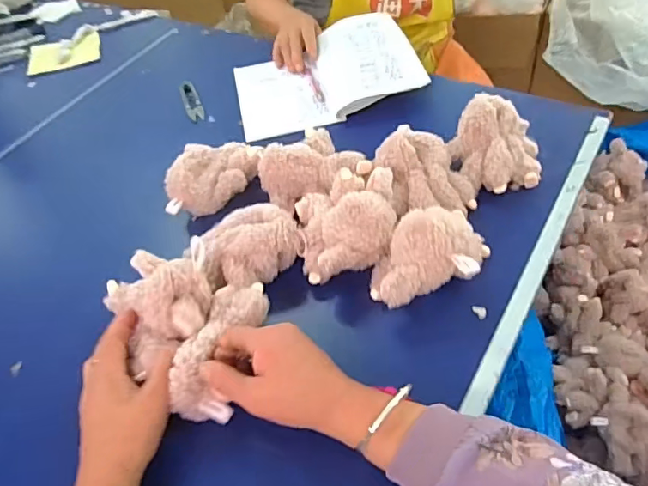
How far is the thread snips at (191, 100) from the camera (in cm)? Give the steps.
Edges: (183, 82), (199, 122)
True span ≈ 6.6 cm
Apparent span = √((199 − 183)² + (122 − 82)²) = 43 px
Focal length ≈ 510 px
Depth = focal length × true span / apparent span = 510 × 6.6 / 43 = 78.3 cm
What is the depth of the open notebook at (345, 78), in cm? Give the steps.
Edges: (240, 116), (410, 43)
True span ≈ 27.9 cm
Apparent span = √((410 − 240)² + (116 − 43)²) = 185 px
Depth = focal length × true span / apparent span = 510 × 27.9 / 185 = 76.9 cm
